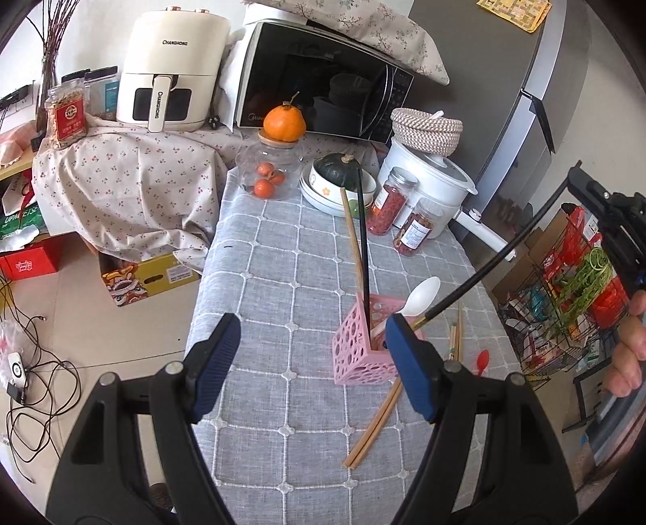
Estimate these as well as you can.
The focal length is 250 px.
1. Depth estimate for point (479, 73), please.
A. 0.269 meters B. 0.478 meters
B.
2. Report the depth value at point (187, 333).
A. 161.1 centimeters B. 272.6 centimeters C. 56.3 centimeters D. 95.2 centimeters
C.
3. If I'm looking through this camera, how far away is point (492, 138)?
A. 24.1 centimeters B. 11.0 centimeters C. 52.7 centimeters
C.
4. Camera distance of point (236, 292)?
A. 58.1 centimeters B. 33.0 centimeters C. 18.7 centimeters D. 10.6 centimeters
B.
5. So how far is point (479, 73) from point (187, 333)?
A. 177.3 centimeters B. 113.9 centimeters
B.
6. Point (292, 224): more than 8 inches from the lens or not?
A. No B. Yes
B.
